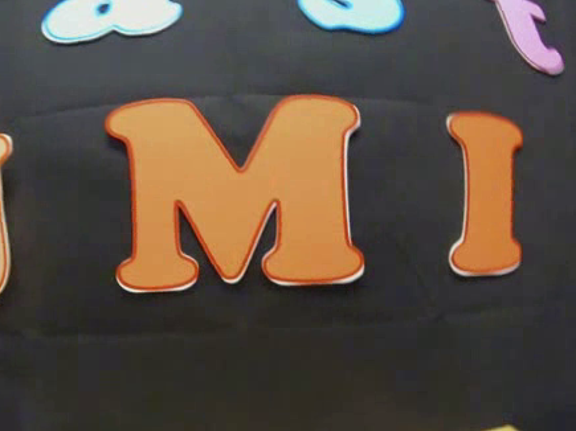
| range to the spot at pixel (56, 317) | 0.599 m |
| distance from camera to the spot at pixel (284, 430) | 0.670 m |
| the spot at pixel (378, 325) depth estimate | 0.676 m |
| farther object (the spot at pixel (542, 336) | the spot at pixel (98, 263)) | The spot at pixel (542, 336) |
